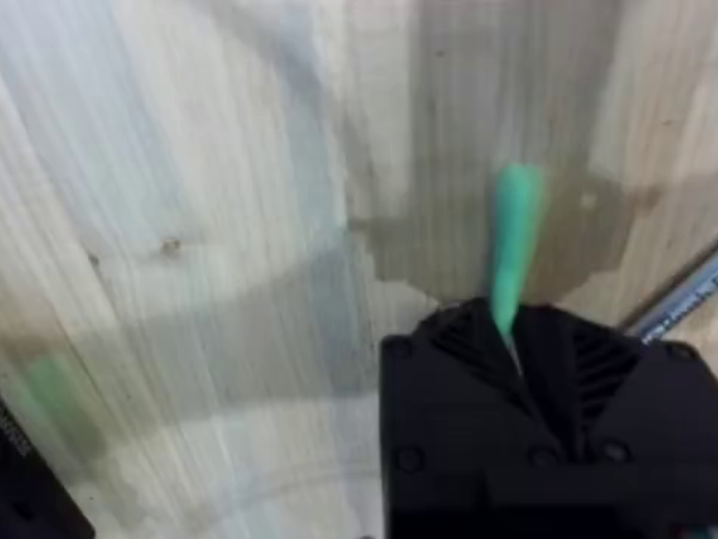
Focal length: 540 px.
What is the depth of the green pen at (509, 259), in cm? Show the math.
Real size: about 1.5 cm
Edge pixels: (489, 257), (531, 263)
Size in the image = sqrt((531 - 489)^2 + (263 - 257)^2) = 42 px
Depth = focal length * real size / size in the image = 540 * 1.5 / 42 = 19.3 cm
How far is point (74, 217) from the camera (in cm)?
17.6
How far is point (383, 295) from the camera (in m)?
0.201
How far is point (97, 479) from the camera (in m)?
0.251
